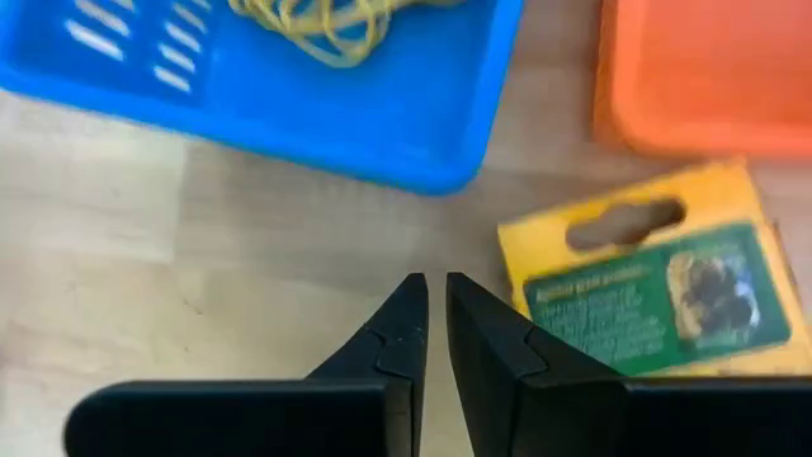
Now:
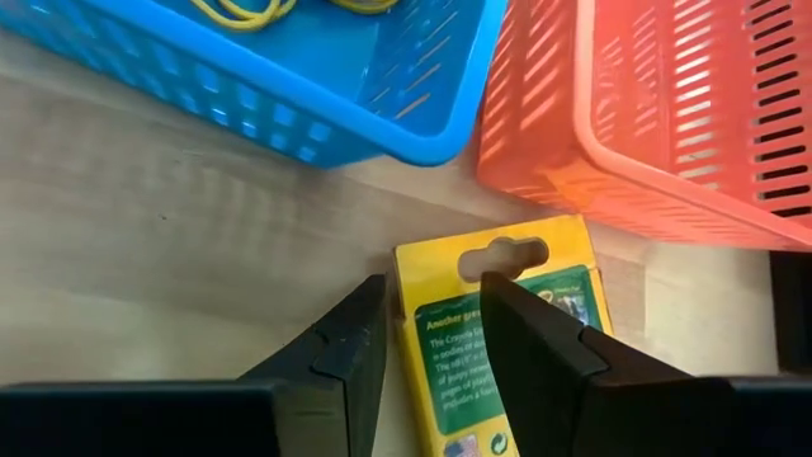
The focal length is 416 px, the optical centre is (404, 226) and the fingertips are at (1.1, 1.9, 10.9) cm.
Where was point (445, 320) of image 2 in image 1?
[555, 291]
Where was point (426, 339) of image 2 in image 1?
[537, 311]
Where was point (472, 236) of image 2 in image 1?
[583, 205]
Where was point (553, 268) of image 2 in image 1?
[694, 228]
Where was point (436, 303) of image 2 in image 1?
[543, 277]
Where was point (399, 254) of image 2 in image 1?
[500, 233]
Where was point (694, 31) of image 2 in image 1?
out of view
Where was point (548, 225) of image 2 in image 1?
[686, 179]
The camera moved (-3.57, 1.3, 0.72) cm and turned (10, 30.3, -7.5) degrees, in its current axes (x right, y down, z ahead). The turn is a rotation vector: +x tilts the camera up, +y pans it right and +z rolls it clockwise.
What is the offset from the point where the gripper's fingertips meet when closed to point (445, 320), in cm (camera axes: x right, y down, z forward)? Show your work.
Match in image 1: (555, 291)
Lens distortion: small
With the camera's turn undone = (555, 291) rotated by (-10, -30.3, 7.5) degrees = (315, 370)
Parallax in x = 315 − 445 = -130 px
Pixels from centre = 315 − 404 = -89 px
Depth = (focal length × move right − pixels from centre × move ahead) ÷ parallax = (416 × (-3.57) − (-89) × 0.72) ÷ (-130) = (-1485.12 − (-64.08)) ÷ (-130) = -1421.04 ÷ (-130) = 10.9 cm
Right of the camera = (x − centre x) × depth ÷ focal length = (445 − 404) × 10.9 ÷ 416 = 1.1 cm
Down from the camera = (y − centre y) × depth ÷ focal length = (320 − 226) × 10.9 ÷ 416 = 2.5 cm
From the fingertips = (right, down, depth) − fingertips = (1.1, 2.5, 10.9) − (1.1, 1.9, 10.9) = (0.0, 0.6, 0.0) cm
Between the fingers? yes
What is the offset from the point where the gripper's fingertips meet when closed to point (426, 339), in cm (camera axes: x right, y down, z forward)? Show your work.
Match in image 1: (537, 311)
Lens distortion: small
With the camera's turn undone = (537, 311) rotated by (-10, -30.3, 7.5) degrees = (294, 392)
Parallax in x = 294 − 426 = -132 px
Pixels from centre = 294 − 404 = -110 px
Depth = (focal length × move right − pixels from centre × move ahead) ÷ parallax = (416 × (-3.57) − (-110) × 0.72) ÷ (-132) = (-1485.12 − (-79.2)) ÷ (-132) = -1405.92 ÷ (-132) = 10.7 cm
Right of the camera = (x − centre x) × depth ÷ focal length = (426 − 404) × 10.7 ÷ 416 = 0.6 cm
Down from the camera = (y − centre y) × depth ÷ focal length = (339 − 226) × 10.7 ÷ 416 = 2.9 cm
From the fingertips = (right, down, depth) − fingertips = (0.6, 2.9, 10.7) − (1.1, 1.9, 10.9) = (-0.5, 1.0, -0.2) cm
Between the fingers? yes
